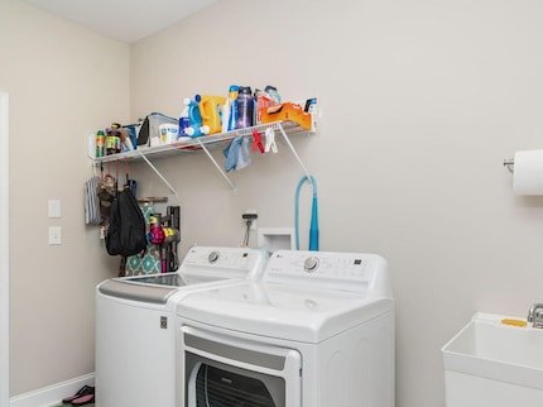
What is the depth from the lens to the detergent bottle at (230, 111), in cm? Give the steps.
Edge pixels: (232, 84), (228, 131)
True size parallel to the image plane ≈ 25.6 cm
Apparent size = sqrt((232 - 228)^2 + (131 - 84)^2) = 47 px
Focal length ≈ 400 px
Distance from the camera = focal length * true size / apparent size = 400 * 25.6 / 47 = 217.9 cm
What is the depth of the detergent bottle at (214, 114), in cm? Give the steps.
Edge pixels: (212, 95), (212, 134)
True size parallel to the image plane ≈ 22.4 cm
Apparent size = 134 - 95 = 39 px
Distance from the camera = focal length * true size / apparent size = 400 * 22.4 / 39 = 229.7 cm
